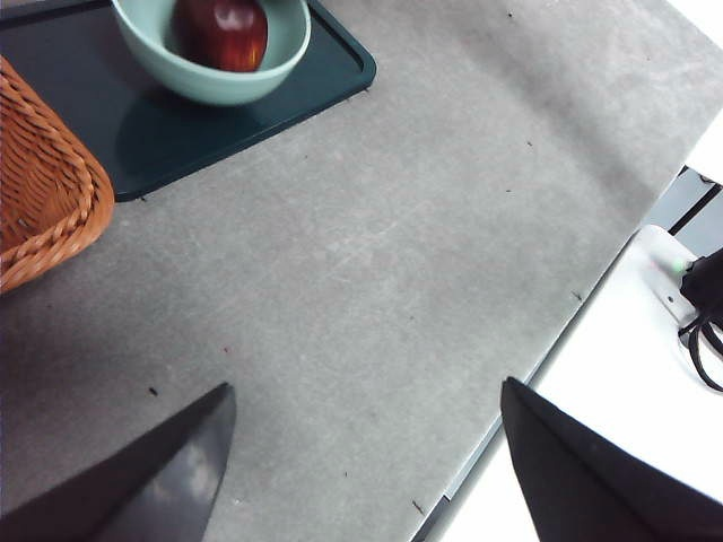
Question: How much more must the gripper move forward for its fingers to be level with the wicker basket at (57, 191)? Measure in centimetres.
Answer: 14.9

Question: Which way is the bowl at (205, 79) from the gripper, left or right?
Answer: left

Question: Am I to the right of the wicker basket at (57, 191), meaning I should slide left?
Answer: yes

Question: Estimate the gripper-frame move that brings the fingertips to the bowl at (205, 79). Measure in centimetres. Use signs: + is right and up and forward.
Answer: [-9.9, 7.1, 22.0]

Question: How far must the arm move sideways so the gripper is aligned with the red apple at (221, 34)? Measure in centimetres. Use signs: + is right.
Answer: -9.5

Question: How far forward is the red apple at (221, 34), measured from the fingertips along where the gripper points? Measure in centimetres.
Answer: 25.3

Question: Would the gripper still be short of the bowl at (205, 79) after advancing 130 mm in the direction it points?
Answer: yes

